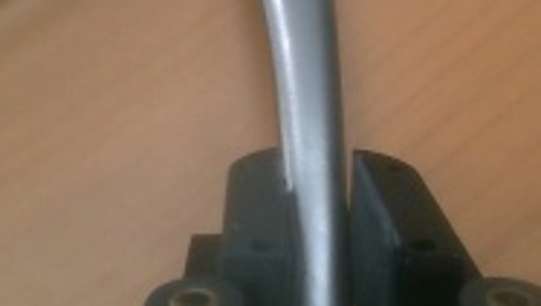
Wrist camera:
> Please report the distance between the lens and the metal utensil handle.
0.103 m.
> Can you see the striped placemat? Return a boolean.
False
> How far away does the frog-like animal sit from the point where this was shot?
No frog-like animal in view.
